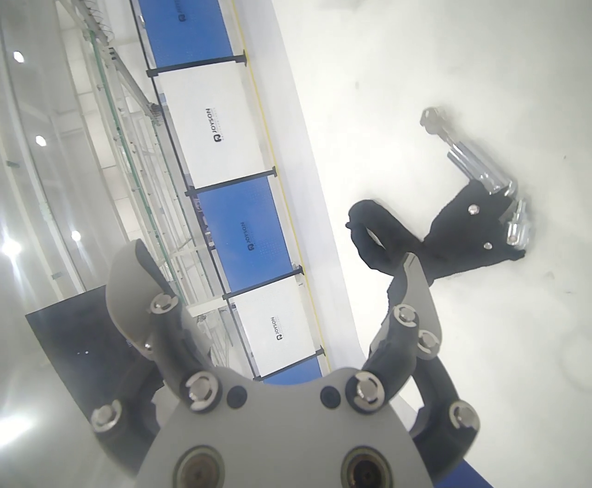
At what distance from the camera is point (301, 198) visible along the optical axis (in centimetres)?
248.3

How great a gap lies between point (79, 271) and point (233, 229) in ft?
8.71

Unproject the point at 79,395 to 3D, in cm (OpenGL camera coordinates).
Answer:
(-253.2, -184.5, -246.3)

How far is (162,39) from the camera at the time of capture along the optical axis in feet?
7.75

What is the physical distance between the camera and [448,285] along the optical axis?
9.32 inches

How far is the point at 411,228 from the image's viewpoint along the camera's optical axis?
263 mm

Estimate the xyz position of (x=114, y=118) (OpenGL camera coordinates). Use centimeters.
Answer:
(-280.6, 204.1, -339.7)

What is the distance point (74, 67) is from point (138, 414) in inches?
209.46

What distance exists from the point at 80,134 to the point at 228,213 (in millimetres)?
2840

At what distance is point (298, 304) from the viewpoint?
343.3cm

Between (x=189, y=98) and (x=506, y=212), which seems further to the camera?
(x=189, y=98)

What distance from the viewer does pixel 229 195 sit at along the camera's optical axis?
2.90 metres

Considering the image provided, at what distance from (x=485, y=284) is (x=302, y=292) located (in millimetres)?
3315

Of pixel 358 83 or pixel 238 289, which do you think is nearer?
pixel 358 83

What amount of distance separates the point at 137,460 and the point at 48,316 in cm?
353.6

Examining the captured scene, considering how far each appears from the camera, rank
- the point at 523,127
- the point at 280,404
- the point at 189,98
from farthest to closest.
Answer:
the point at 189,98, the point at 523,127, the point at 280,404

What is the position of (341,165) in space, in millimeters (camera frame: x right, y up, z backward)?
(91, 131, -368)

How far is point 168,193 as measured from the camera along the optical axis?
4.08m

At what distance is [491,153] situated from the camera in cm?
15.9

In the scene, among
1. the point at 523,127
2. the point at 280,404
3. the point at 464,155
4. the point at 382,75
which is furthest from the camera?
the point at 382,75

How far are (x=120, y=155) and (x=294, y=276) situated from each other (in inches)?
139.46

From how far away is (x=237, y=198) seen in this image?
9.620 feet

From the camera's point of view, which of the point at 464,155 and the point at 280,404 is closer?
the point at 280,404
